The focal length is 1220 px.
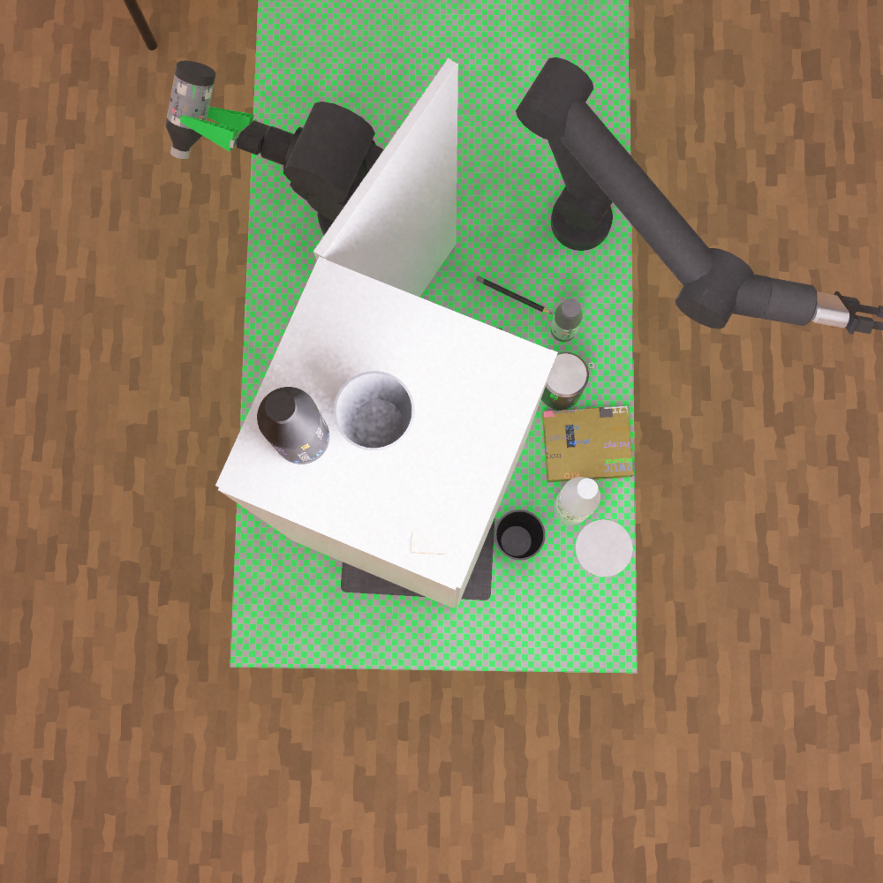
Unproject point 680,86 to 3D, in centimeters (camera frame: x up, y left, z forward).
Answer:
(87.9, -59.2, 302.2)

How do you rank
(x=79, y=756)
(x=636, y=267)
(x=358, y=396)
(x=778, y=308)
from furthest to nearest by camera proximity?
(x=636, y=267), (x=79, y=756), (x=778, y=308), (x=358, y=396)

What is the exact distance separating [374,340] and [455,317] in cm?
9.5

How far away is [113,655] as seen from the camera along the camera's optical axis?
2801mm

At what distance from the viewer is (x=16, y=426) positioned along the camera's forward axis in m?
2.89

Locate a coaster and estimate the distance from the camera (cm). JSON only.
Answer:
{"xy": [604, 548], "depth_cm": 198.7}

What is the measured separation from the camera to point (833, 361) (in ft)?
9.52

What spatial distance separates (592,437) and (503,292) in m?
0.29

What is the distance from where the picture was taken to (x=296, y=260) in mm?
2077

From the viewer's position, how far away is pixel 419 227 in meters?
1.75

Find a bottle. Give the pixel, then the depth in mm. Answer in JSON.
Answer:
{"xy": [188, 104], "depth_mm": 1894}

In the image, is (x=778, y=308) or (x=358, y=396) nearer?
(x=358, y=396)

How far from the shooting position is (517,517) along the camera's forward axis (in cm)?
193.2

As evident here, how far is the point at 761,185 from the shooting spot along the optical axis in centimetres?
297.8

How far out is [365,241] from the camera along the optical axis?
1.52 meters

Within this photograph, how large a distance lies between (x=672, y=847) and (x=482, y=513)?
1672mm

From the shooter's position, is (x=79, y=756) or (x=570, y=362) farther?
(x=79, y=756)

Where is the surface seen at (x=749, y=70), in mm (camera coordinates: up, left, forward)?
(922, -765, 3028)

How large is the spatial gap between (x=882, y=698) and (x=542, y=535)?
4.262ft
